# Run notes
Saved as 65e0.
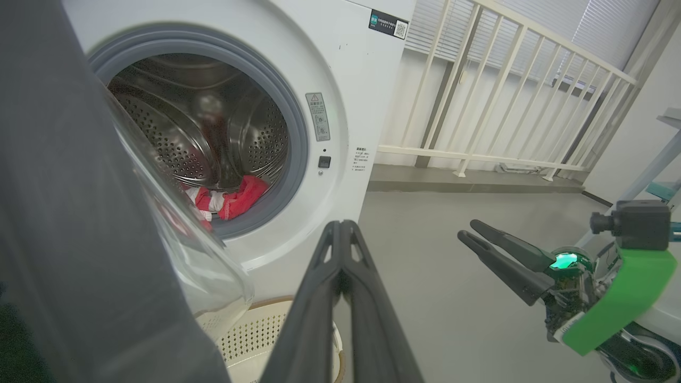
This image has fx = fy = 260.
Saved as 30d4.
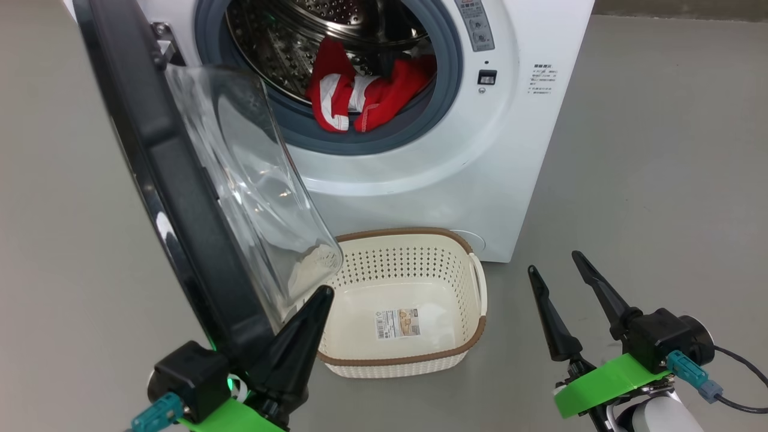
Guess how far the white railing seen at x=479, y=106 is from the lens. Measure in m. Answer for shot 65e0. 1.61 m.
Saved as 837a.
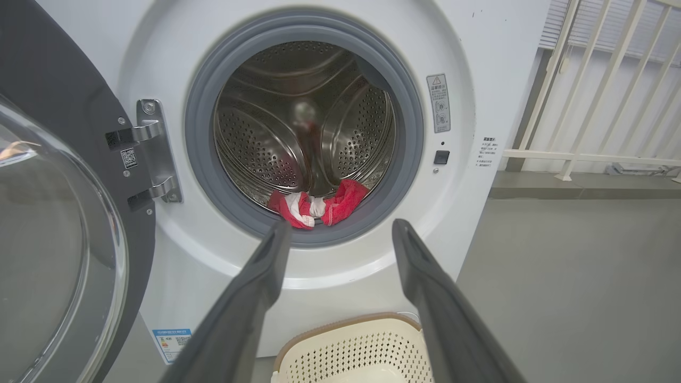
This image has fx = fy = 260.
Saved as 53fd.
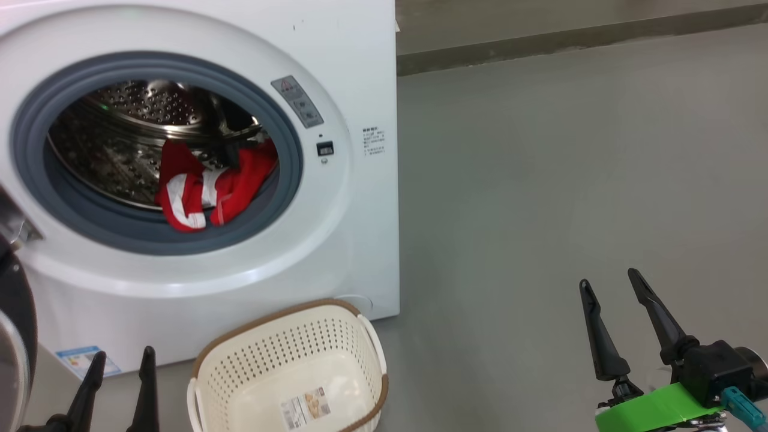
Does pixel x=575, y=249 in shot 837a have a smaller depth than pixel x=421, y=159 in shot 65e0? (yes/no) Yes.
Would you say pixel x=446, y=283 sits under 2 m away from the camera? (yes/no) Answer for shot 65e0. Yes.
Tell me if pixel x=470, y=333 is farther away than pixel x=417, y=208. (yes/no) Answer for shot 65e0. No.
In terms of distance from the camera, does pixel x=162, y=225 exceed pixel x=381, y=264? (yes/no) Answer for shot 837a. No.
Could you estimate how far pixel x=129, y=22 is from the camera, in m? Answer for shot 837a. 0.25 m.
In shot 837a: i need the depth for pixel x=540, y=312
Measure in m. 0.77 m.
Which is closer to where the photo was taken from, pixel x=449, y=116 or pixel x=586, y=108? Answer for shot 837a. Pixel x=449, y=116.
